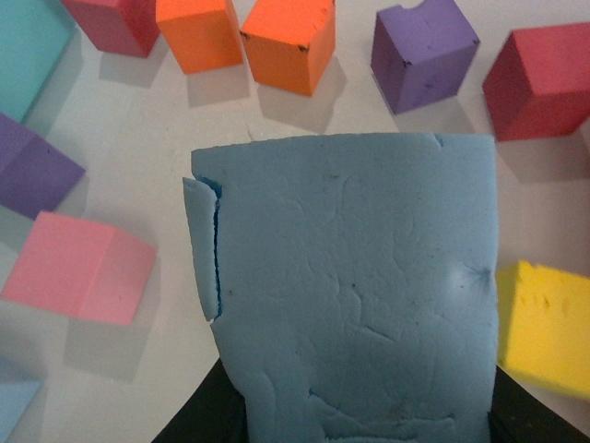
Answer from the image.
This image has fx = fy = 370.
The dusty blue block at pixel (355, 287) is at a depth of 6.5 centimeters.
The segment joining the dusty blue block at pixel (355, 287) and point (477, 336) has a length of 2.3 centimeters.
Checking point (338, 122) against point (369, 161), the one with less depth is point (369, 161).
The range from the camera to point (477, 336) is 6.4 centimeters.
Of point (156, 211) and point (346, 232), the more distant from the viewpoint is point (156, 211).
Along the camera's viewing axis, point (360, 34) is 36.4 centimeters out.
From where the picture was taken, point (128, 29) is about 34.6 centimeters away.
